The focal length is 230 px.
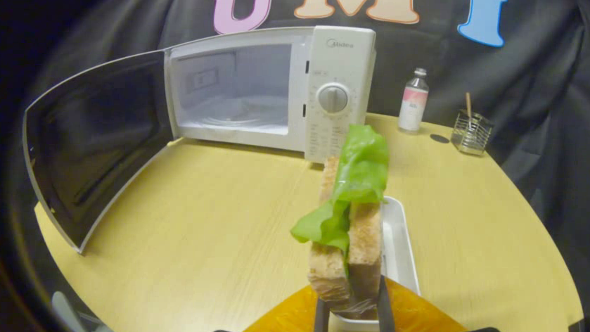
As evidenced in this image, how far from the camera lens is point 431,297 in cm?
15.9

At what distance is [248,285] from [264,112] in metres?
0.386

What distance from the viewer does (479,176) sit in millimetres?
358

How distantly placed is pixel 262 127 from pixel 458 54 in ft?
1.995

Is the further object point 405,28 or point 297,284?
point 405,28

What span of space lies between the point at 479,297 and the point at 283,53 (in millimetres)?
526

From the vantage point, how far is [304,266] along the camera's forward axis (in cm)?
21.4

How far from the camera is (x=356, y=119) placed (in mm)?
322

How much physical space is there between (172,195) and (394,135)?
0.514 m

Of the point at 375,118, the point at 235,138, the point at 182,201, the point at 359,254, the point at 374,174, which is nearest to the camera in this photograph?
the point at 359,254

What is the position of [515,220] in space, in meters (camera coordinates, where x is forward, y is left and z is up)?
(0.232, -0.367, -0.097)

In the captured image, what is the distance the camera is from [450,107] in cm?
56.5

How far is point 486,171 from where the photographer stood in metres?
0.376

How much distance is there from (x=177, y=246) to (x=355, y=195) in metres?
0.245

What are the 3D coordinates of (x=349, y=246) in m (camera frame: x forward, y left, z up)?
(0.094, -0.023, -0.042)

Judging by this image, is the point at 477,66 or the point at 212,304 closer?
the point at 212,304

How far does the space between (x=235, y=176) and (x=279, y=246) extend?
0.172 metres

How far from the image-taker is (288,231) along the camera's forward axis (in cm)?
26.1

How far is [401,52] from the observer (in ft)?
1.755

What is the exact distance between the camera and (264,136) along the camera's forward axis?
0.412 metres

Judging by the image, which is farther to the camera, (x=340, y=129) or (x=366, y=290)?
(x=340, y=129)

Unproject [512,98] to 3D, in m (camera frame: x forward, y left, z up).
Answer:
(0.442, -0.676, 0.292)

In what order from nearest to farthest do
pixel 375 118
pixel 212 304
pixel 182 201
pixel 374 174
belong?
pixel 374 174, pixel 212 304, pixel 182 201, pixel 375 118
